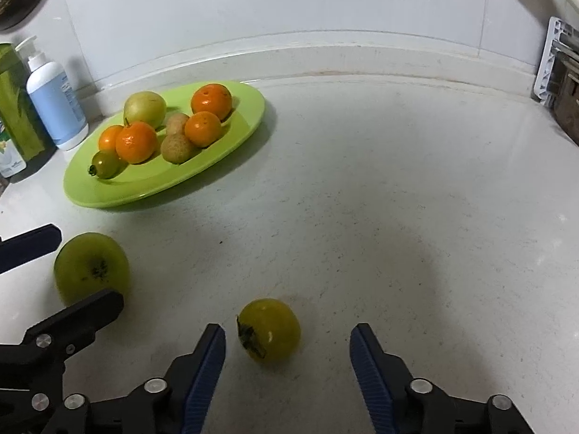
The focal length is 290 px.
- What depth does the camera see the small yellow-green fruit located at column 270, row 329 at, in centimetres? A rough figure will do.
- 12 cm.
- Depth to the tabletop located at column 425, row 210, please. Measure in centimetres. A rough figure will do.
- 18 cm.
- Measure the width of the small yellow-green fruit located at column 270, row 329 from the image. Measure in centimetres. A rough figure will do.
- 3 cm.
